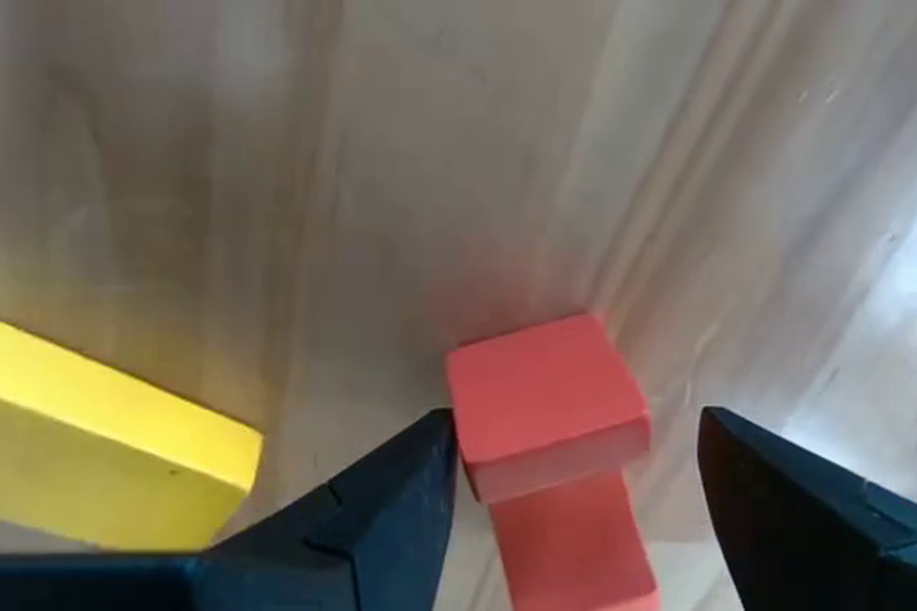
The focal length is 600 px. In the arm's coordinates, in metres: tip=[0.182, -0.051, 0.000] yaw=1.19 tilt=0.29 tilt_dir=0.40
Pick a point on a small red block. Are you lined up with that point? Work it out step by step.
Small red block: at (546, 403)
Where the gripper would land: (561, 376)
Error right in the picture ≈ -0.008 m
Error up in the picture ≈ 0.012 m, ignoring height (the point only appears below the landing spot because of the viewpoint)
Picture right, in the arm's axes = (cos(yaw), sin(yaw)) = (cos(1.19), sin(1.19)) = (0.372, 0.928)
Picture up, in the arm's axes = (-sin(yaw), cos(yaw)) = (-0.928, 0.372)
Move = error right × picture right + error up × picture up = -0.008 × (0.372, 0.928) + 0.012 × (-0.928, 0.372) = (-0.014, -0.003) m
New position = tip + move = (0.182, -0.051) + (-0.014, -0.003) = (0.168, -0.054) m
Length of the move = √((-0.014)² + (-0.003)²) = 0.014 m
Lined up (within 0.02 m)? 0.014 < 0.02, so yes
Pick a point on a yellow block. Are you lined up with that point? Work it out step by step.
Yellow block: at (81, 449)
Where the gripper would land: (561, 376)
Error right in the picture ≈ -0.081 m
Error up in the picture ≈ 0.009 m, ignoring height (the point only appears below the landing spot because of the viewpoint)
Picture right, in the arm's axes = (cos(yaw), sin(yaw)) = (cos(1.19), sin(1.19)) = (0.372, 0.928)
Picture up, in the arm's axes = (-sin(yaw), cos(yaw)) = (-0.928, 0.372)
Move = error right × picture right + error up × picture up = -0.081 × (0.372, 0.928) + 0.009 × (-0.928, 0.372) = (-0.038, -0.072) m
New position = tip + move = (0.182, -0.051) + (-0.038, -0.072) = (0.144, -0.123) m
Length of the move = √((-0.038)² + (-0.072)²) = 0.081 m
Lined up (within 0.02 m)? 0.081 ≥ 0.02, so no
